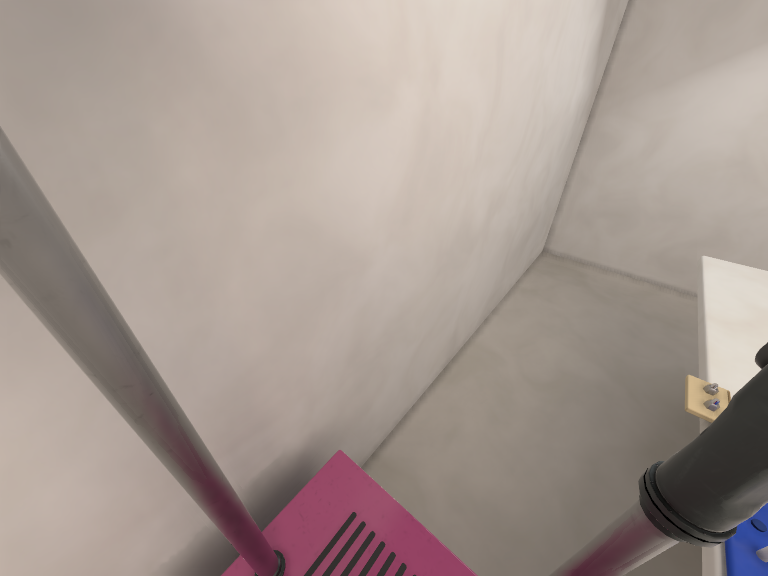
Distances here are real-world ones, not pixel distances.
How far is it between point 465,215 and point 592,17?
1311 millimetres

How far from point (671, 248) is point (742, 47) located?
1.247 meters

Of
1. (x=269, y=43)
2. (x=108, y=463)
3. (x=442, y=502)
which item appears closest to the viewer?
(x=269, y=43)

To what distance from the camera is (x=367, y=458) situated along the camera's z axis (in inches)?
54.73

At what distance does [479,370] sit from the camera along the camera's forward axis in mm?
1811

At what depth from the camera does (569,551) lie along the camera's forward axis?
1.133 metres

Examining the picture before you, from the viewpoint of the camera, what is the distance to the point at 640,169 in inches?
89.84

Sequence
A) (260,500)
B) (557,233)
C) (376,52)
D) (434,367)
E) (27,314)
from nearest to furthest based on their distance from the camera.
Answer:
1. (27,314)
2. (376,52)
3. (260,500)
4. (434,367)
5. (557,233)

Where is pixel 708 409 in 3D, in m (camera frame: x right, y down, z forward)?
(0.825, 0.309, 0.781)

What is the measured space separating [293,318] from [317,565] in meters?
0.505

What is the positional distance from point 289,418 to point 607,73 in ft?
9.633

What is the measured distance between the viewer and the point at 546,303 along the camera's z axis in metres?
2.334

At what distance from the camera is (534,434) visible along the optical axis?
1.495 m

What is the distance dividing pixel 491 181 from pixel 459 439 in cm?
119.4

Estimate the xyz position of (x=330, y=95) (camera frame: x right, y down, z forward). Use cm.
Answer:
(-9.6, -34.5, 55.1)

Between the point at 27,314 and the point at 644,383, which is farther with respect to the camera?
the point at 644,383

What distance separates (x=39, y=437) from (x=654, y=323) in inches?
115.47

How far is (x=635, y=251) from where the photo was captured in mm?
2527

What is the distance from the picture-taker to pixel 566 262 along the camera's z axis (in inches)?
111.51

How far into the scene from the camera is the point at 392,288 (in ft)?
3.237

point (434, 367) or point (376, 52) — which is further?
point (434, 367)

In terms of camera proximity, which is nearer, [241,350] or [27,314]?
[27,314]

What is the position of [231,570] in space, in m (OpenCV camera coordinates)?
(-0.308, 0.570, 0.620)
